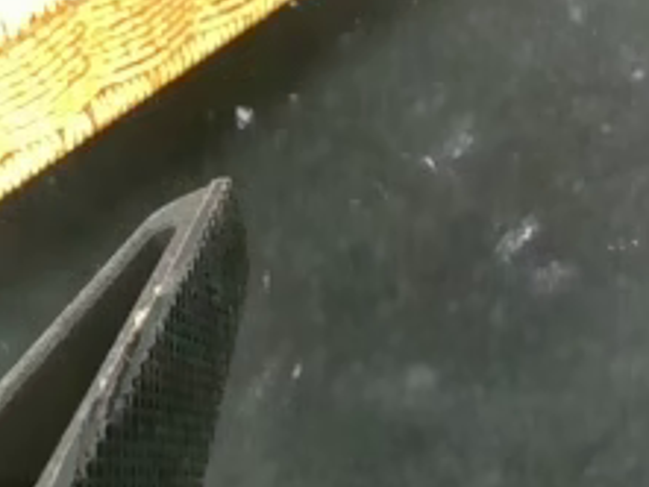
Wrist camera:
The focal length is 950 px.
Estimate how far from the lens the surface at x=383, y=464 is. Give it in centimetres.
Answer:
about 26.0 centimetres
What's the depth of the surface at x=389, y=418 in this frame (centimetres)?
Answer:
about 26.4 centimetres
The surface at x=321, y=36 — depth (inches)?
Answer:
about 12.0 inches
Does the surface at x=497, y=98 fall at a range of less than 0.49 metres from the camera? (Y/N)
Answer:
Y
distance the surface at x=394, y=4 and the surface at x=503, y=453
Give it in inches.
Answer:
about 5.8 inches
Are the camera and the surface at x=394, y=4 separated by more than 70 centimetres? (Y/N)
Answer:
N
